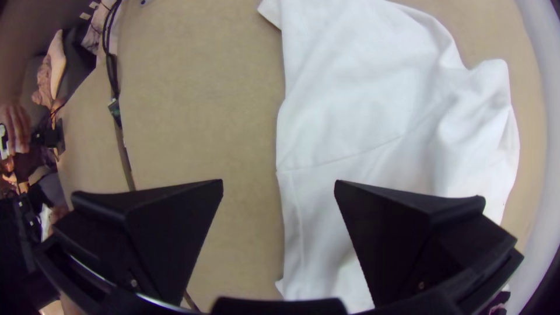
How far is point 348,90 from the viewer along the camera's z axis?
16.6cm

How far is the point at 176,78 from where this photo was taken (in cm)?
18.7

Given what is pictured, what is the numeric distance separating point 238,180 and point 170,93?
118 millimetres

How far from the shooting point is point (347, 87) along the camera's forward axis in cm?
16.6

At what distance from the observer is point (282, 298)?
188mm

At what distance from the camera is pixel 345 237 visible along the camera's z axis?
0.156 metres

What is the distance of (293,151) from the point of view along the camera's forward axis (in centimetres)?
17.2

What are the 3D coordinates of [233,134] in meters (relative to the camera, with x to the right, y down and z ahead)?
(-0.043, 0.001, 0.182)

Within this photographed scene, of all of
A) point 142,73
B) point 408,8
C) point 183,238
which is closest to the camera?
point 183,238

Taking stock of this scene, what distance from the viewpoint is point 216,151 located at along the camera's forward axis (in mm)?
185

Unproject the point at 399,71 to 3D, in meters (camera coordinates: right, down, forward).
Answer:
(0.112, -0.059, 0.158)

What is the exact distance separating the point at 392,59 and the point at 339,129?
86mm

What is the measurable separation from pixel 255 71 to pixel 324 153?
0.312 ft

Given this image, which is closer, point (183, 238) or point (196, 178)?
point (183, 238)

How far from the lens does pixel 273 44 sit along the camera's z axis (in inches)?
6.80

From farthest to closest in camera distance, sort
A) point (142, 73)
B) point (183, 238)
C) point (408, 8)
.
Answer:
point (142, 73), point (408, 8), point (183, 238)

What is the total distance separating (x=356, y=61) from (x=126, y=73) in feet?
0.897

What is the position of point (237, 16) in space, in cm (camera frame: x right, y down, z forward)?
(-4.3, -11.9, 17.5)

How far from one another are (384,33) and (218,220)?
252 millimetres

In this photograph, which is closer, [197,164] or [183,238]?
[183,238]

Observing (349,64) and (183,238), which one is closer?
(183,238)

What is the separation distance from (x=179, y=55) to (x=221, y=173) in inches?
5.25

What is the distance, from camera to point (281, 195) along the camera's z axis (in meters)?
0.173
